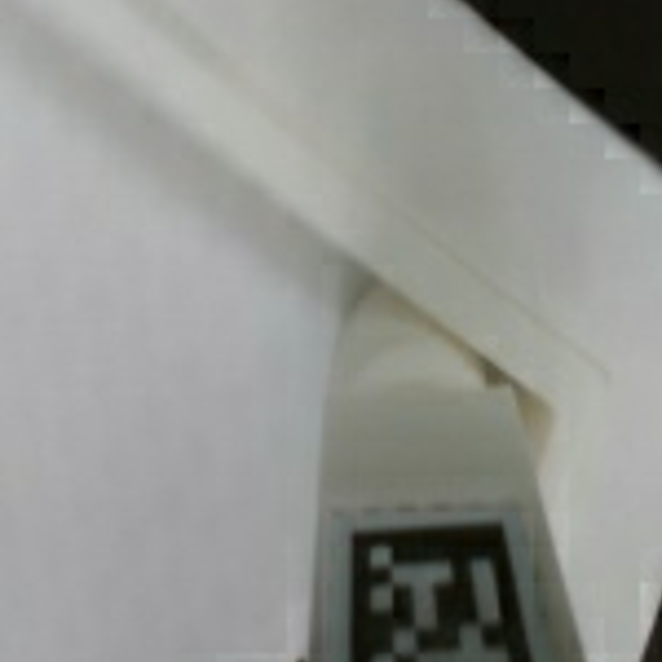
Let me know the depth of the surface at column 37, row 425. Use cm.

15.6cm

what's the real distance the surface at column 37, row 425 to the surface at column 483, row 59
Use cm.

10.4cm

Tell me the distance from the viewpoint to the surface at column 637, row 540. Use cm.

12.1cm

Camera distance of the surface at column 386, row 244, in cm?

11.6cm

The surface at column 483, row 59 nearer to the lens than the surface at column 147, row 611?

yep

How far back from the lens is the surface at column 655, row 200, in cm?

11.0cm

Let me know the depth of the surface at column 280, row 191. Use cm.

11.6cm

